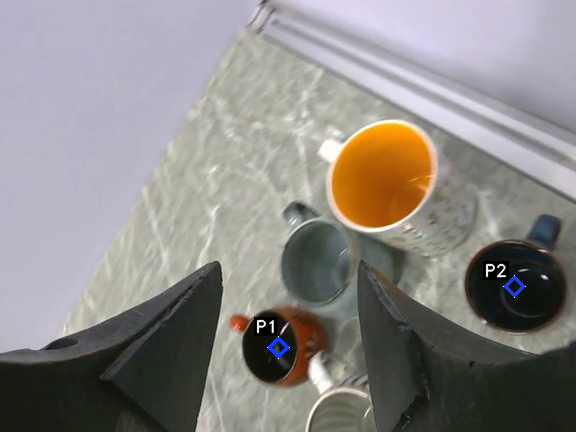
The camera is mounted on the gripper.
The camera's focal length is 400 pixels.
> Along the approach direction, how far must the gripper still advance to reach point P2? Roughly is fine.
~82 mm
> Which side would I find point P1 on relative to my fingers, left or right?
left
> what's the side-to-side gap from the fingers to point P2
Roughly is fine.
176 mm to the right
